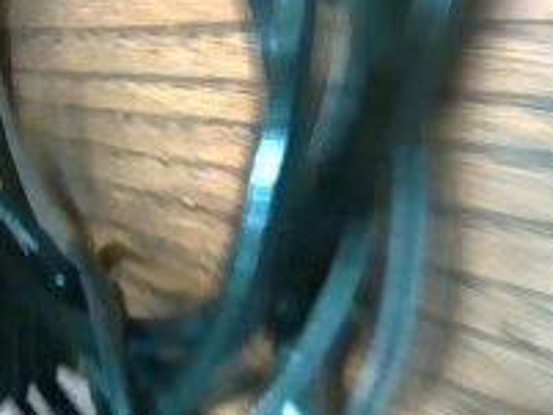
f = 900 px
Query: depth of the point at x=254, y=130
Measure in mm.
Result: 121
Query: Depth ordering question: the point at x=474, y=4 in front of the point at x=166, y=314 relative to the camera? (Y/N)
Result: Y.
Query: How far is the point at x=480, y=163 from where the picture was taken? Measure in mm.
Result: 100
